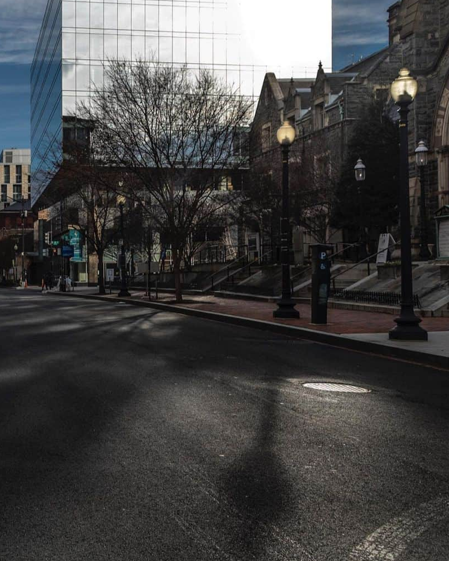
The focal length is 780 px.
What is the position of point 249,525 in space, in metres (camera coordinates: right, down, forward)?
(0.15, 1.43, 4.66)

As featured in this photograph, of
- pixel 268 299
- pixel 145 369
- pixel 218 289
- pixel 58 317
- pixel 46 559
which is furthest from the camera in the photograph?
pixel 218 289

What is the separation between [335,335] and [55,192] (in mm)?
34162

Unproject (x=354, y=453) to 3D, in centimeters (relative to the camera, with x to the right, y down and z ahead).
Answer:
(106, 140, 645)

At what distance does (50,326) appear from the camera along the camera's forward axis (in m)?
20.1

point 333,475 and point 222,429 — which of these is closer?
point 333,475

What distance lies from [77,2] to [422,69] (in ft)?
163

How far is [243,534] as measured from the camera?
14.8 ft

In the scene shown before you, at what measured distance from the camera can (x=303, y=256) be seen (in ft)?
160

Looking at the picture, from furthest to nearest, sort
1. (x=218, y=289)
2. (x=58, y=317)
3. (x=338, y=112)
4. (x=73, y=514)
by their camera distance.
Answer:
1. (x=338, y=112)
2. (x=218, y=289)
3. (x=58, y=317)
4. (x=73, y=514)

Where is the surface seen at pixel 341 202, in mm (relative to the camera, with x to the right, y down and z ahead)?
(6141, -4126, 41125)

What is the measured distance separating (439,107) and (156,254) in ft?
154

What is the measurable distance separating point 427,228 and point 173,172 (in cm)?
1110

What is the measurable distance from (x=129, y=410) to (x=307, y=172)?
125 ft

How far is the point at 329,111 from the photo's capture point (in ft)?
168

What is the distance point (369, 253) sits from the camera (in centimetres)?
4087

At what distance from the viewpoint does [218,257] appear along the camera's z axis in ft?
196

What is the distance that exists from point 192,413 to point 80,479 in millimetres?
2555

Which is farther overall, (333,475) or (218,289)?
(218,289)

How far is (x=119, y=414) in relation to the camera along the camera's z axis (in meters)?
8.05

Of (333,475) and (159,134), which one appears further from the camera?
(159,134)

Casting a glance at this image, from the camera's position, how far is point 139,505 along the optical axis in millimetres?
5048

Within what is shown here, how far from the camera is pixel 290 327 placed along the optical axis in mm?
18128
